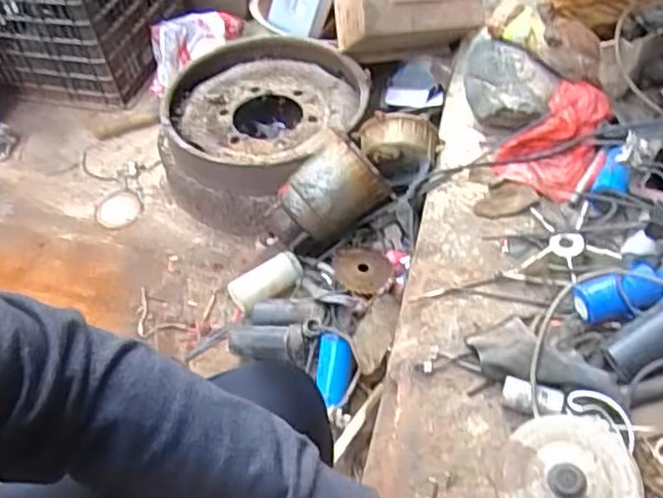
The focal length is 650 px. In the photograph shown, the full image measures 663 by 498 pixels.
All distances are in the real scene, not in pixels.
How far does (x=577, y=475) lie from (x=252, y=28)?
4.494 ft

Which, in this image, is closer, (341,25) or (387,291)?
(387,291)

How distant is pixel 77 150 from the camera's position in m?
1.474

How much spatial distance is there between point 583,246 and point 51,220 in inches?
40.39

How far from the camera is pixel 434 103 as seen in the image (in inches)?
53.52

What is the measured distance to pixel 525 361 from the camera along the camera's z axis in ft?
2.522

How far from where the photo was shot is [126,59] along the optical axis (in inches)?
62.37

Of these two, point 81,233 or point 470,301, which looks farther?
point 81,233

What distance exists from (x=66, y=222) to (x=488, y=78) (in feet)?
2.851

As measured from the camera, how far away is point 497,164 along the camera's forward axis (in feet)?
3.468

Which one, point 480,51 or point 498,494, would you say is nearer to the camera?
point 498,494

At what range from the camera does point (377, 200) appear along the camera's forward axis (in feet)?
3.600

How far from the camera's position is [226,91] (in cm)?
139.8

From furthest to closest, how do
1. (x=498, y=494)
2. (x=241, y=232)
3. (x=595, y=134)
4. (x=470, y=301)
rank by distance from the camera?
1. (x=241, y=232)
2. (x=595, y=134)
3. (x=470, y=301)
4. (x=498, y=494)

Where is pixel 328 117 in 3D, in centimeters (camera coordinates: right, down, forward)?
(-0.6, -26.0, 127.7)

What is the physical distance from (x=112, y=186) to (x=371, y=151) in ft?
1.987

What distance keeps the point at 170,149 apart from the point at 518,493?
898 mm

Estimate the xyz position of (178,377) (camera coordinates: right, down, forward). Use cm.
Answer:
(-9.0, 7.6, 38.0)

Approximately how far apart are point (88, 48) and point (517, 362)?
46.71 inches

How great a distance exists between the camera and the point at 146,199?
134.5 centimetres

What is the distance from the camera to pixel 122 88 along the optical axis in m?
1.587

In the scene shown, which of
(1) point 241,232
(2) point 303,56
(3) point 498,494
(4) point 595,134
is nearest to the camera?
(3) point 498,494

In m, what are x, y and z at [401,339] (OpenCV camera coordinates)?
(0.096, 0.124, 0.888)
